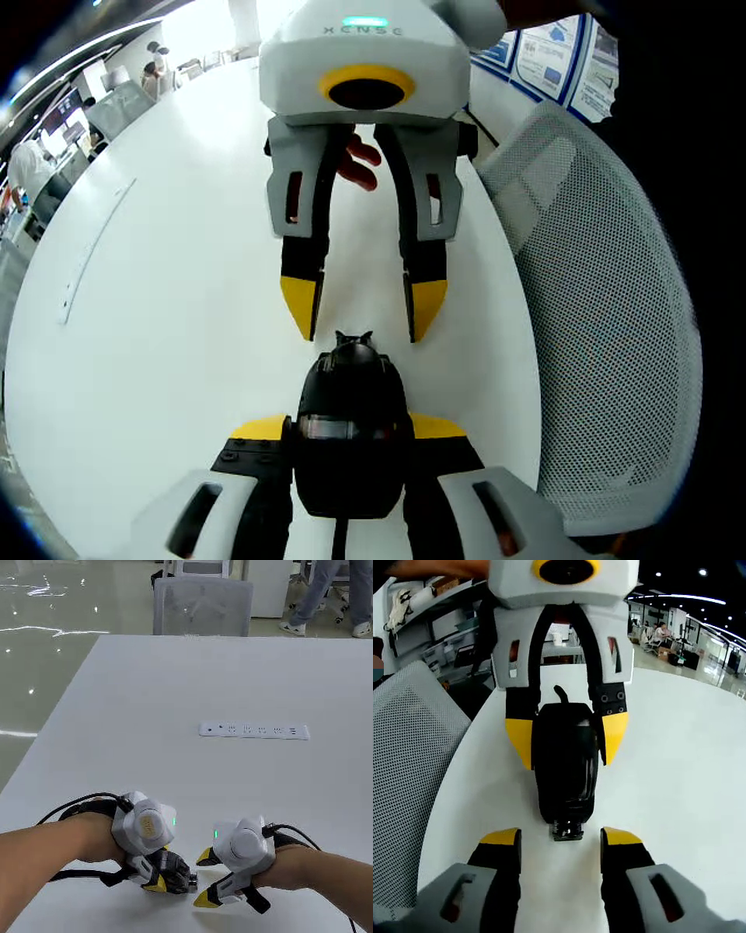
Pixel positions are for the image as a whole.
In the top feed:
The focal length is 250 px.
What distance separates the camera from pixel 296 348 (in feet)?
0.571

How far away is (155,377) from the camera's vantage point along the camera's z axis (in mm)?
159

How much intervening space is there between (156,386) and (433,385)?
9.33 inches

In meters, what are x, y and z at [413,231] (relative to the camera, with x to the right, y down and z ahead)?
(0.027, -0.033, 0.122)

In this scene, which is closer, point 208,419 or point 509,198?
point 208,419

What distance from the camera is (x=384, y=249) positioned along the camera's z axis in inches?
8.24

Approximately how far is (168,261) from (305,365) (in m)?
0.200

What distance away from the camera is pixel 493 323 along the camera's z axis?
0.180 meters

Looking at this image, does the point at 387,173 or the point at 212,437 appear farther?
the point at 387,173

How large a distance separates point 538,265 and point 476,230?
0.092m

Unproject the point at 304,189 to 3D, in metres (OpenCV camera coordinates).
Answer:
(-0.028, -0.054, 0.114)

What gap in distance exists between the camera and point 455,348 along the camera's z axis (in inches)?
6.80

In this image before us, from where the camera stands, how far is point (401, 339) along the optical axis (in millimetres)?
176

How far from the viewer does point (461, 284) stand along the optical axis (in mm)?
194

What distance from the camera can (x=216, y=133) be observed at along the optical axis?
33.8cm

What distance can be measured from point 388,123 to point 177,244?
0.256m

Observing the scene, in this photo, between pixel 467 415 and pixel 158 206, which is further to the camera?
pixel 158 206
